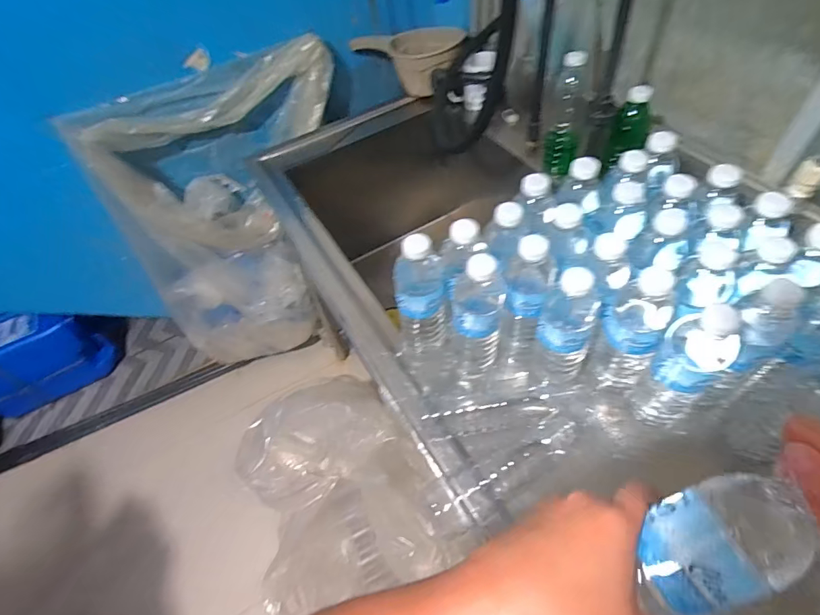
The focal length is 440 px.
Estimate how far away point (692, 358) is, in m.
0.466
